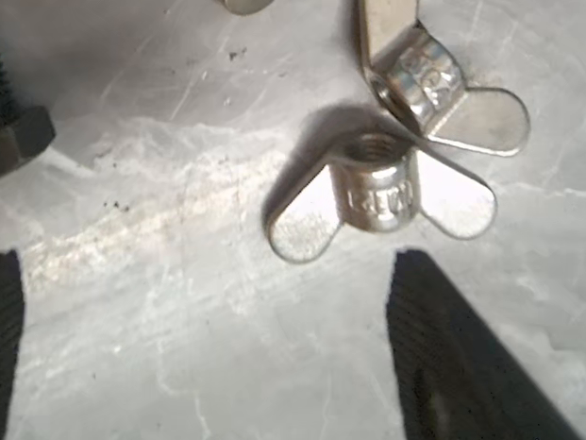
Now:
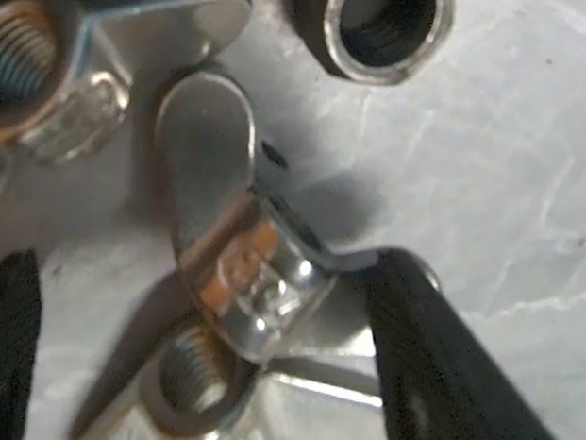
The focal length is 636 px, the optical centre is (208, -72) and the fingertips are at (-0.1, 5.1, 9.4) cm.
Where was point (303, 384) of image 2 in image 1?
[439, 166]
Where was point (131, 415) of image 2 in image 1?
[320, 173]
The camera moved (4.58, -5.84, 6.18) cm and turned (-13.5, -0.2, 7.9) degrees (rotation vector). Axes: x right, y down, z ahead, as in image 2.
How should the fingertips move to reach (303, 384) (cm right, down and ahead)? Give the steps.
Match in image 1: (439, 166)
Lens distortion: small
Without the rotation = (439, 166) rotated by (13.5, 0.2, -7.9) degrees = (449, -25)
Parallax in y = -25 - 384 = -409 px
Pixels from centre = -25 - (-72) = 47 px
Depth = (focal length * move down - pixels from centre * move ahead) / parallax = (636 * (-5.84) - 47 * 6.18) / (-409) = (-3714.24 - 290.46) / (-409) = -4004.7 / (-409) = 9.8 cm
Right of the camera ≈ 1.5 cm
Down from the camera ≈ 6.6 cm
From the fingertips = (right, down, depth) - fingertips = (1.5, 6.6, 9.8) - (-0.1, 5.1, 9.4) = (1.6, 1.5, 0.4) cm
Between the fingers? maybe
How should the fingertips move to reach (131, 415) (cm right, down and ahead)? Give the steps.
Match in image 1: (320, 173)
Lens distortion: small
Without the rotation = (320, 173) rotated by (13.5, 0.2, -7.9) degrees = (337, -3)
Parallax in y = -3 - 415 = -418 px
Pixels from centre = -3 - (-72) = 69 px
Depth = (focal length * move down - pixels from centre * move ahead) / parallax = (636 * (-5.84) - 69 * 6.18) / (-418) = (-3714.24 - 426.42) / (-418) = -4140.66 / (-418) = 9.9 cm
Right of the camera ≈ -1.2 cm
Down from the camera ≈ 7.1 cm
From the fingertips = (right, down, depth) - fingertips = (-1.2, 7.1, 9.9) - (-0.1, 5.1, 9.4) = (-1.1, 2.0, 0.5) cm
Between the fingers? no
